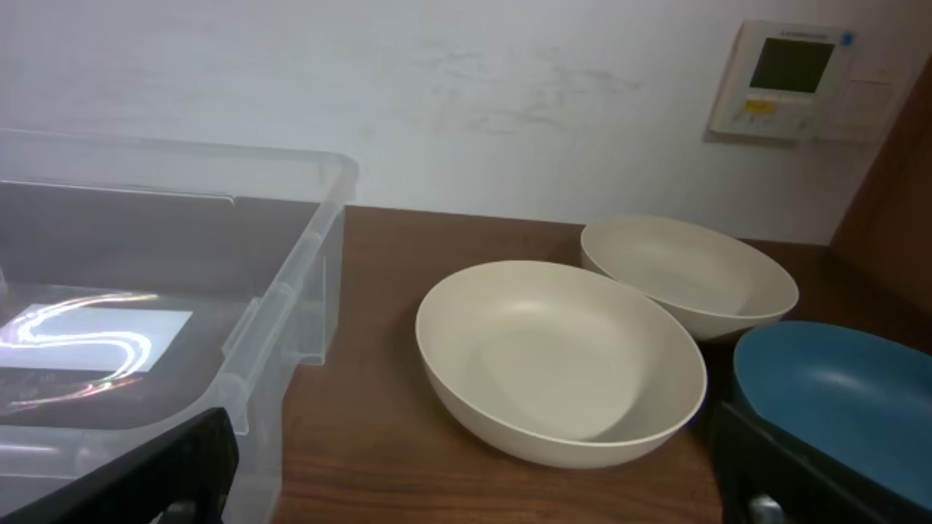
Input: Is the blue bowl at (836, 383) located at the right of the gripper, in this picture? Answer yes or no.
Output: Yes
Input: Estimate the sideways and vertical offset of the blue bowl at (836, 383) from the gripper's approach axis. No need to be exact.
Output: Right: 0.29 m, down: 0.17 m
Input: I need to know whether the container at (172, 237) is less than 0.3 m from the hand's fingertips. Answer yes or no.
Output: No
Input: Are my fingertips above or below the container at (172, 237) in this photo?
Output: Below
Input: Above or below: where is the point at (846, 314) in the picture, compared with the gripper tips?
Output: Above
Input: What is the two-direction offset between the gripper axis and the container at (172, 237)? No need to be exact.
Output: Left: 0.23 m, down: 0.07 m
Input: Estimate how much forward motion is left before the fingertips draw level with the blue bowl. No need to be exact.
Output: 0.22 m
